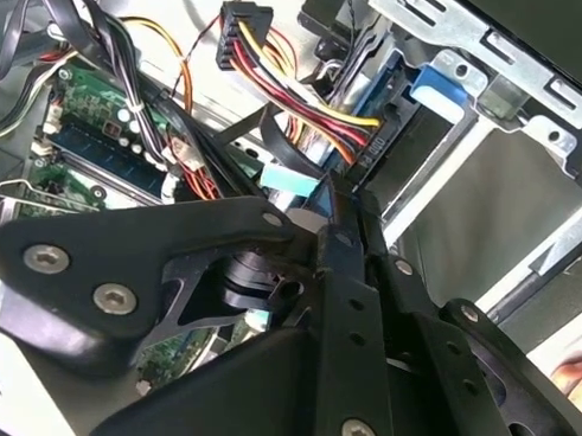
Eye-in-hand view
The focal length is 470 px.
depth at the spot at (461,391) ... 7.9 cm.
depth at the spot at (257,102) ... 31.3 cm.
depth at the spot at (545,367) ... 39.6 cm.
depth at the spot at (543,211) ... 18.8 cm.
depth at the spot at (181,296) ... 9.6 cm.
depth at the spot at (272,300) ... 10.8 cm.
